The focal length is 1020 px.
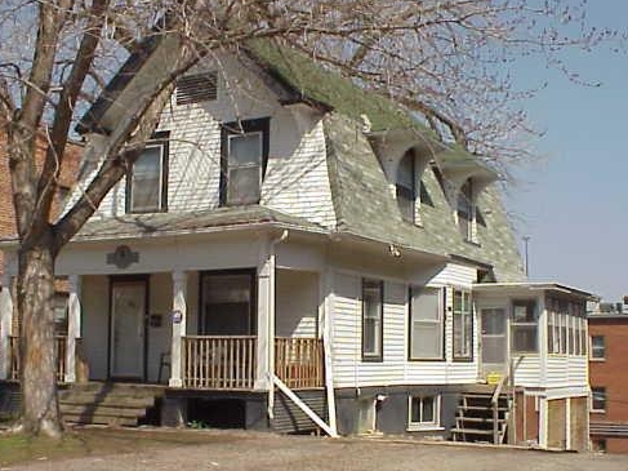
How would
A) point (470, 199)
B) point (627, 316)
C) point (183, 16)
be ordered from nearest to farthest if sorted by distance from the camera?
point (183, 16) → point (470, 199) → point (627, 316)

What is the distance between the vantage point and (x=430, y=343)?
24920 millimetres

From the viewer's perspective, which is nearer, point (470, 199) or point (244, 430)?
point (244, 430)

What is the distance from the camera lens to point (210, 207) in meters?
21.8

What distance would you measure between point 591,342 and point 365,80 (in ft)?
119

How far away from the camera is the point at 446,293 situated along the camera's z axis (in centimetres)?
2516

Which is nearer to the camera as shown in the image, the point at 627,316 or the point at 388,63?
the point at 388,63

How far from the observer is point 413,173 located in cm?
2497

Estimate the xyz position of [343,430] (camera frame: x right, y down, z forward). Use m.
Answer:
(0.61, 4.01, 21.08)

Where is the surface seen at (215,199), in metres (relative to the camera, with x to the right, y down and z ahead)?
(-2.10, -0.77, 21.89)

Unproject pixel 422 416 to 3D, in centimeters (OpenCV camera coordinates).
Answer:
(260, 433, 2462)

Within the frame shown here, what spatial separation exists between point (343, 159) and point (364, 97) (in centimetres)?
442

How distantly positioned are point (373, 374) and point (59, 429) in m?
8.42

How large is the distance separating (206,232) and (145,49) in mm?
4297

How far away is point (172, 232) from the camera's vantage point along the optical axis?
66.2 feet

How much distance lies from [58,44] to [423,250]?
10.5m

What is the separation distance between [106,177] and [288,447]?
5.25 m

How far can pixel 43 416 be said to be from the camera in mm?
15912

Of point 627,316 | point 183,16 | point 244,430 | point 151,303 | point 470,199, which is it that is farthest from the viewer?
point 627,316

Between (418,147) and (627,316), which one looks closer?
(418,147)

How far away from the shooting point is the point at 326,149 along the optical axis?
2130 cm

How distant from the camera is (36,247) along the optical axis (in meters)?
16.1

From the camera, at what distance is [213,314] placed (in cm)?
2199
